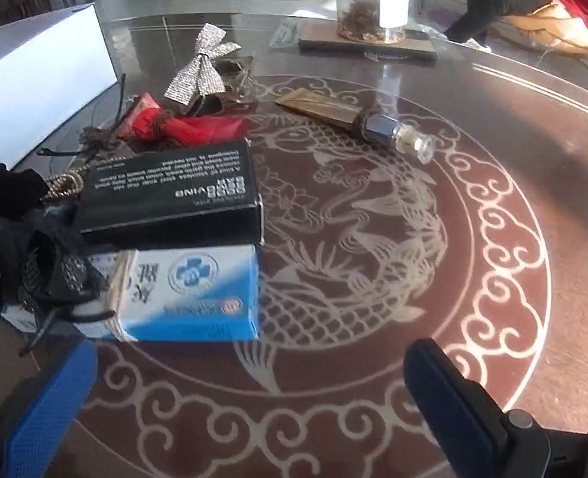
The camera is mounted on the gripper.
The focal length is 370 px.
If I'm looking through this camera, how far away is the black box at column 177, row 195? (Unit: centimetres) ~18.0 cm.
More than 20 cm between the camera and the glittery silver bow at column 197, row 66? Yes.
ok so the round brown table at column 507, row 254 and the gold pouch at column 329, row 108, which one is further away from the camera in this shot The gold pouch.
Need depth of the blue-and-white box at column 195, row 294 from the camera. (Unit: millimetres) ~155 mm.
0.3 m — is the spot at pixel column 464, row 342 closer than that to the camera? Yes.
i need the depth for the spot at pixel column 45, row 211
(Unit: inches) ~6.6 in.
